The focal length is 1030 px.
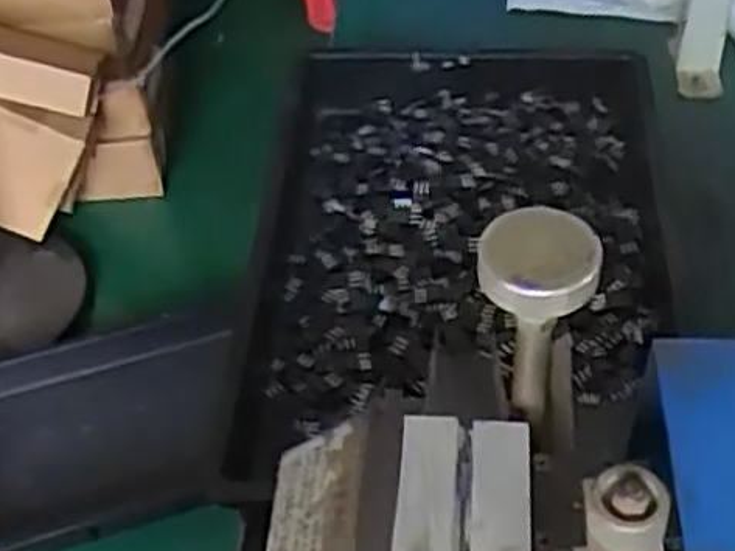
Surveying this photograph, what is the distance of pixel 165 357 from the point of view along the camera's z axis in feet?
5.979

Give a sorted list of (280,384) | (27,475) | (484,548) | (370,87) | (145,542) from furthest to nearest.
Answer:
(27,475)
(145,542)
(370,87)
(280,384)
(484,548)

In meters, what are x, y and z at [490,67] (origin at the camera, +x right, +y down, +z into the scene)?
(0.136, -0.230, 1.131)

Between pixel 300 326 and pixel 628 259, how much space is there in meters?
0.305

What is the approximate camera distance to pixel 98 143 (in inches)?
80.62

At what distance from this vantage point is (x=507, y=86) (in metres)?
1.123

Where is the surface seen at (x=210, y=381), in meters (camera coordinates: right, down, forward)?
(-0.270, 0.182, 1.793)

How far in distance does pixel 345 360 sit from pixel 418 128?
1.099 ft

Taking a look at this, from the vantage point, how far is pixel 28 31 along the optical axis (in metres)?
1.877

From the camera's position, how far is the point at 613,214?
1.002 m

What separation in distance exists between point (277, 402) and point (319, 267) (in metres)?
0.160

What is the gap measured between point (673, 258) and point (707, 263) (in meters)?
0.038

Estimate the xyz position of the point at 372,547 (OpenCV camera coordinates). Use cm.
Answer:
(0.3, 14.6, 55.1)

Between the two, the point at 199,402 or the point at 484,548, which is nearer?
the point at 484,548

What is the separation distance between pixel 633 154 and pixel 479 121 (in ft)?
0.552

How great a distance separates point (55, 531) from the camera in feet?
5.116

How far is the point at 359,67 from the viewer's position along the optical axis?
111.7 cm

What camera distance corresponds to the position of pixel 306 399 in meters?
0.871

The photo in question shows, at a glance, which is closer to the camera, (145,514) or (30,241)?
(145,514)

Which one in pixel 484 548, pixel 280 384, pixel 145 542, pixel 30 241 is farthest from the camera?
pixel 30 241

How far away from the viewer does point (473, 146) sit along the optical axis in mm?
1058

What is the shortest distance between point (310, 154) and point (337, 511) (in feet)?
1.791
